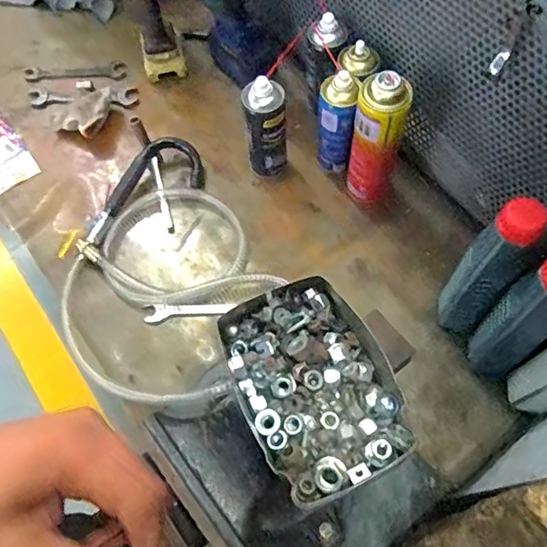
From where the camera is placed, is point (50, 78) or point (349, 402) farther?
point (50, 78)

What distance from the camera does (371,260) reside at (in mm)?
808

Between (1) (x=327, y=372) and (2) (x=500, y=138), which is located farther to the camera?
(2) (x=500, y=138)

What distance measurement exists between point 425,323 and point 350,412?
0.33 meters

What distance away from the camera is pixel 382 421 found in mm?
480

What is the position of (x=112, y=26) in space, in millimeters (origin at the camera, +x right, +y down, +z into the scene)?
(-331, -508, 1088)

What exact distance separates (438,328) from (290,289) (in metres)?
0.34

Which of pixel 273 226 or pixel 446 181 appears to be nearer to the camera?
pixel 446 181

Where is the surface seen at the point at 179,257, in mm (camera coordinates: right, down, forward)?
(-151, -25, 847)

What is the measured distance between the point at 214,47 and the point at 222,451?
81.1 centimetres

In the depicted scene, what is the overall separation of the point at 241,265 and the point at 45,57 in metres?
0.63

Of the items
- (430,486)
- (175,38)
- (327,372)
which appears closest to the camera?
(327,372)

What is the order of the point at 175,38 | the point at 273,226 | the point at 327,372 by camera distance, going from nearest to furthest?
the point at 327,372 → the point at 273,226 → the point at 175,38

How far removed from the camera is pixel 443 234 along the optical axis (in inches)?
30.75

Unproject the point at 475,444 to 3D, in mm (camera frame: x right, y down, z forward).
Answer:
(275, 233, 721)

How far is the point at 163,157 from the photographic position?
3.018ft

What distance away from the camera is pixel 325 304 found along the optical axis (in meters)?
0.53

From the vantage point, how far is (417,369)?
0.77 metres

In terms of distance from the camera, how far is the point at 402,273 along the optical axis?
796mm

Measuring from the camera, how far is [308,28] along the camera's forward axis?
82.0 cm

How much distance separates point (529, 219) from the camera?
53.1cm

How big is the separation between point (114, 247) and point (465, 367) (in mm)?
566

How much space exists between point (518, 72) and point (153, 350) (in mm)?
603
